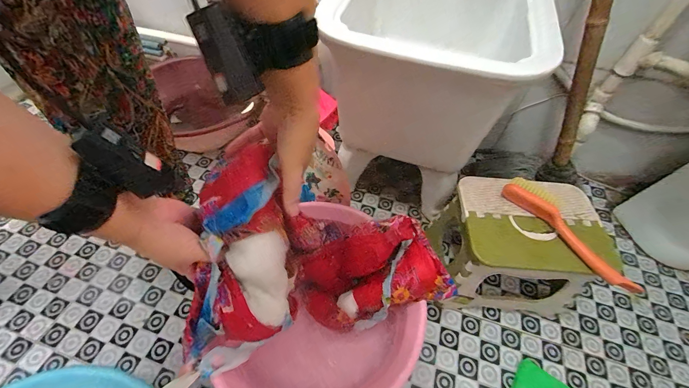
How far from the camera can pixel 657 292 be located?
66.3 centimetres

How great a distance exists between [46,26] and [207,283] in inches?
12.01

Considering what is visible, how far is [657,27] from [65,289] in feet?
3.89

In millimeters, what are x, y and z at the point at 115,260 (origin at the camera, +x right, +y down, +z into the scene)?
(-474, 138, 634)

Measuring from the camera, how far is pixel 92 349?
0.53 m

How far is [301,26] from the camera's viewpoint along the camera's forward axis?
252 millimetres

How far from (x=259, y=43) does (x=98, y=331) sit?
1.988ft

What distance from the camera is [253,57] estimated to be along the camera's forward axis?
9.83 inches

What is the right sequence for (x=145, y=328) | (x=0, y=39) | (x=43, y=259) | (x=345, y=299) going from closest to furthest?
1. (x=0, y=39)
2. (x=345, y=299)
3. (x=145, y=328)
4. (x=43, y=259)

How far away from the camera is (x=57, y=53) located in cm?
32.0

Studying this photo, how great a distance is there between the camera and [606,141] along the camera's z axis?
32.09 inches

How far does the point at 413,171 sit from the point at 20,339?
0.84 meters

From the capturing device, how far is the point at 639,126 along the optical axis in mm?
711

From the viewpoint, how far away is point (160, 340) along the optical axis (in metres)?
0.55

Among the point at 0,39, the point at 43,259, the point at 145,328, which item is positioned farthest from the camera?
the point at 43,259

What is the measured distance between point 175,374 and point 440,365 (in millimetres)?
463

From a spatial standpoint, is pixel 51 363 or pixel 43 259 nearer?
pixel 51 363

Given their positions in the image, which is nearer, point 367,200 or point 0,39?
point 0,39

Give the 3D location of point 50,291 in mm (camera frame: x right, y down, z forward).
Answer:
(-561, 185, 584)

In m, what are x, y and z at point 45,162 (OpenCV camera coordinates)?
(-0.218, -0.023, 0.223)

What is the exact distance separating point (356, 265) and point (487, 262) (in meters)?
0.20

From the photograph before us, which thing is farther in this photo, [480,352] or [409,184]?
[409,184]

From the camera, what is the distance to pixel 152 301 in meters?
0.59
